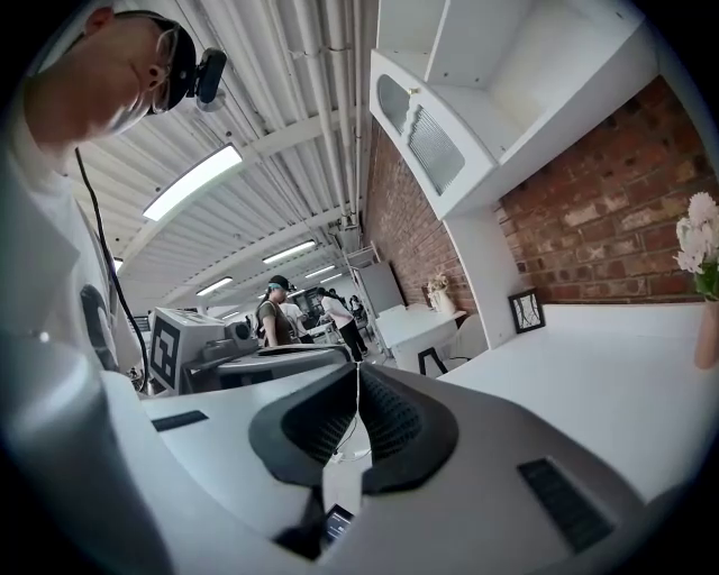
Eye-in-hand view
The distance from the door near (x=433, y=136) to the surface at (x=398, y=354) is 113.2 cm.
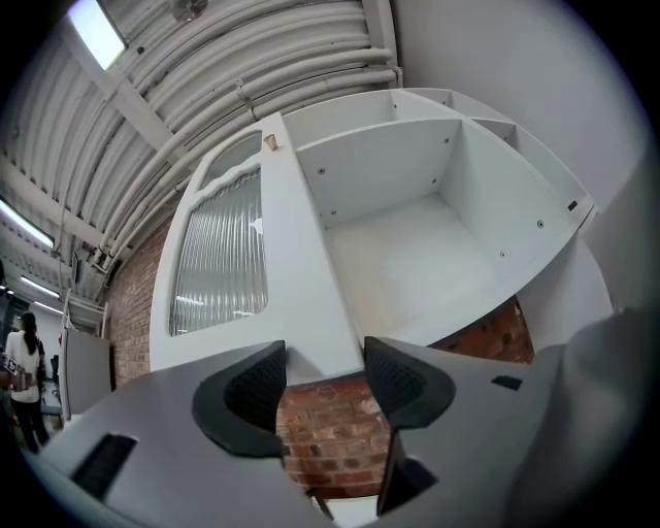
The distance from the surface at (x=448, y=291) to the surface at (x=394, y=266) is 14.5 cm.
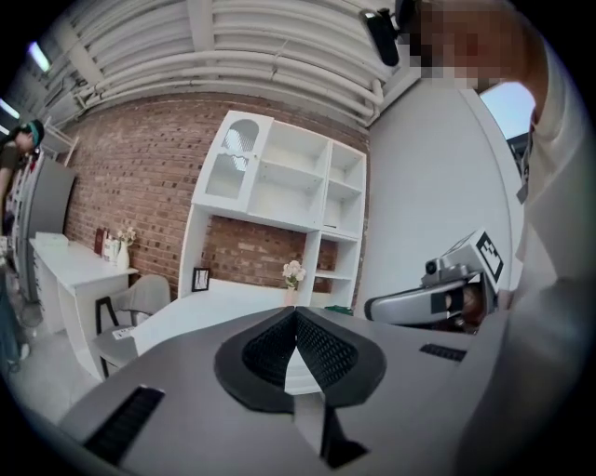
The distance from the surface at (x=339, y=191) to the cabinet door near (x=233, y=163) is 71.1 cm.
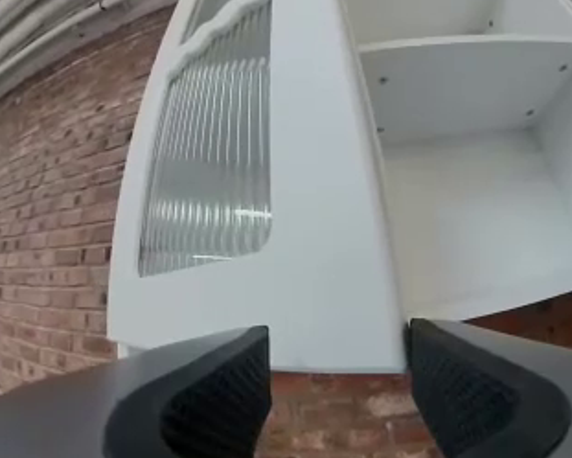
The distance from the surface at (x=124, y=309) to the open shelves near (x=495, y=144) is 63.5 cm.
